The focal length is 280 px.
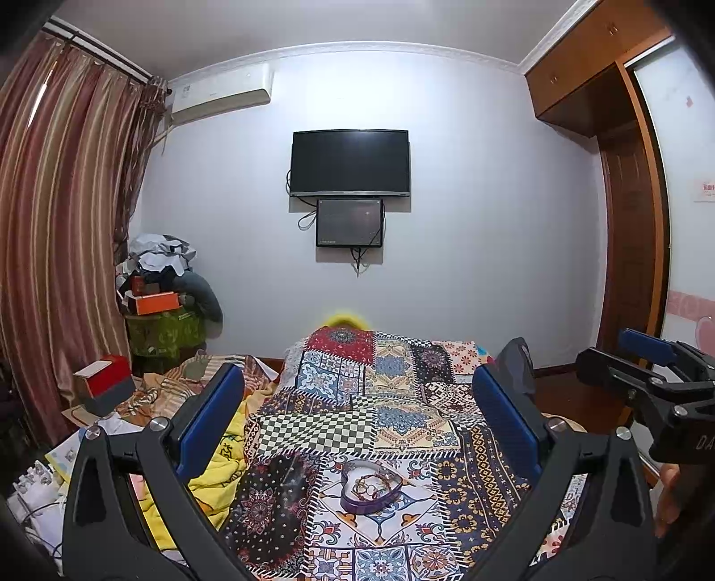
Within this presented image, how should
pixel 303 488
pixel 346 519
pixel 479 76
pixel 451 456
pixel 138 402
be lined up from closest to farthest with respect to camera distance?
1. pixel 346 519
2. pixel 303 488
3. pixel 451 456
4. pixel 138 402
5. pixel 479 76

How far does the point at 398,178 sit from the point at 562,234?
4.261ft

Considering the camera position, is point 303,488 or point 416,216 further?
point 416,216

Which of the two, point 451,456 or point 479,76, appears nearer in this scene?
point 451,456

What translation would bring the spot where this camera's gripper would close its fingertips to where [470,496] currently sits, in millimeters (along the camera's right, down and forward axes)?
(181, 304, 192)

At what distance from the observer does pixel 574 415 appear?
1.233 metres

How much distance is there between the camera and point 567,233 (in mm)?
1593

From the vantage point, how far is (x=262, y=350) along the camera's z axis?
1.784m

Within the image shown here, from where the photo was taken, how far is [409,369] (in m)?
0.899

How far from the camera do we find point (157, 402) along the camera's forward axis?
706 mm

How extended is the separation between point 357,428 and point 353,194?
1352 mm

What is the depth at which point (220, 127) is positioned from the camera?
1.573 meters

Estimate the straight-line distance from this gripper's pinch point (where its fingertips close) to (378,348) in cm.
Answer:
89.0

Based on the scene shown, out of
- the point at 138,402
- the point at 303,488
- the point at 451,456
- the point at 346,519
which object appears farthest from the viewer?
the point at 138,402

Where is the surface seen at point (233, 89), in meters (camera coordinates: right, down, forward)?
(-0.875, -1.389, 1.393)

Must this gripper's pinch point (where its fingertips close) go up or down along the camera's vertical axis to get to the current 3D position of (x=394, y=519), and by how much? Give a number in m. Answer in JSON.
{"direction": "down", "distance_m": 0.298}

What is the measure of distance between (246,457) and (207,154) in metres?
1.942

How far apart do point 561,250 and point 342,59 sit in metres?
2.123

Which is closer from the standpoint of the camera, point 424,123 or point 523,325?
point 424,123

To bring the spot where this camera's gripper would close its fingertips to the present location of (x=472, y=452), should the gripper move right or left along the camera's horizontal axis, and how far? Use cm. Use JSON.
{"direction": "right", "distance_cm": 21.8}

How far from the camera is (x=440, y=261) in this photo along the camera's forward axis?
166.4 cm

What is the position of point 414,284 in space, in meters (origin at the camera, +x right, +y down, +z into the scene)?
(0.350, -0.026, 1.691)

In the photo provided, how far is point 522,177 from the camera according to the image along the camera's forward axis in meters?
1.557

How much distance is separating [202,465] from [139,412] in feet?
3.048

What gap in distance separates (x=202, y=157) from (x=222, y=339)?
134.1 cm

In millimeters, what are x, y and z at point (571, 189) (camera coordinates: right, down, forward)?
(1640, -764, 1545)

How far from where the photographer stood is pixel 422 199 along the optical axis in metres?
1.612
